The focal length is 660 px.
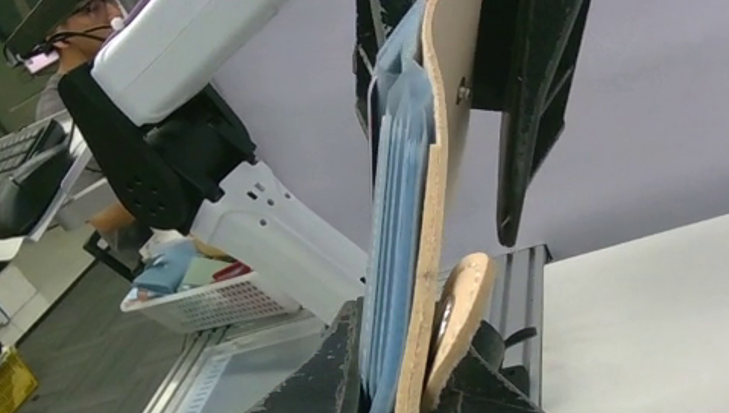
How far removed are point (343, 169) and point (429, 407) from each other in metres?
0.735

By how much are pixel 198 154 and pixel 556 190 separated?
0.453 metres

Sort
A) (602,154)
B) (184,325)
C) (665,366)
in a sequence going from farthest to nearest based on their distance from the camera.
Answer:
1. (184,325)
2. (602,154)
3. (665,366)

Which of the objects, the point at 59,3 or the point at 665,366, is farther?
the point at 59,3

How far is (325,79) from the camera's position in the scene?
765mm

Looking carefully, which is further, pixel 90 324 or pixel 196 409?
pixel 90 324

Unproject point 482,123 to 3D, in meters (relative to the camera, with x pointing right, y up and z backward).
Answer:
(0.134, 0.092, -0.738)

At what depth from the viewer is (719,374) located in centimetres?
51.5

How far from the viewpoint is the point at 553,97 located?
9.01 inches

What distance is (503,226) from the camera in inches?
7.58

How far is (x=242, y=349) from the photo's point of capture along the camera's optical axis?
0.952m

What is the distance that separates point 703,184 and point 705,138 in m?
0.057

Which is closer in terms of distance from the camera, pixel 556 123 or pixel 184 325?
pixel 556 123

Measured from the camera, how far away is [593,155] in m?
0.731

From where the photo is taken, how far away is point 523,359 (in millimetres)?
640

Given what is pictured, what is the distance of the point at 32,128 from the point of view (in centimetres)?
74.7

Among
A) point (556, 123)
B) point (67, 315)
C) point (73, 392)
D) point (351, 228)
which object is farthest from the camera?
point (67, 315)

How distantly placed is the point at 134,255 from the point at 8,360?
2166mm

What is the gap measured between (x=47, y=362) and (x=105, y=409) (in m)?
0.992

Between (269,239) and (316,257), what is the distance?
37 mm

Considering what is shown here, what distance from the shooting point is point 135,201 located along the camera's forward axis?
0.474 meters

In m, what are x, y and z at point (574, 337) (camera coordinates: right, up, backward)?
(0.210, -0.131, -0.634)

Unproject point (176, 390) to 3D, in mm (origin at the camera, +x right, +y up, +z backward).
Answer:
(-266, -265, -942)
